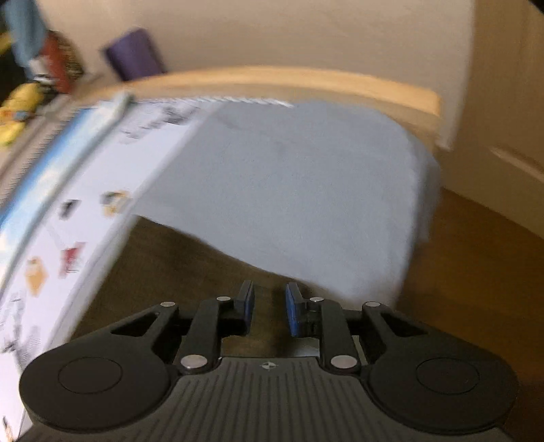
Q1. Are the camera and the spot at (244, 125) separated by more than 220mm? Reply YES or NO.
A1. YES

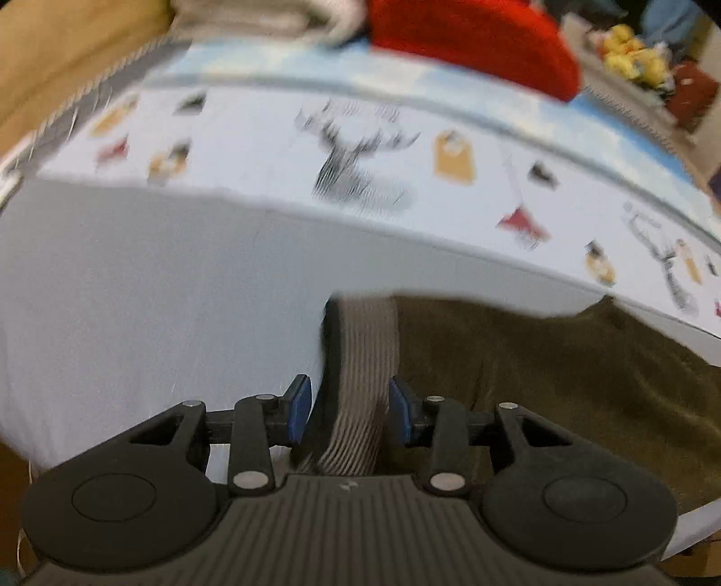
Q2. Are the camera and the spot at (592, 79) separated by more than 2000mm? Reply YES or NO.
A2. NO

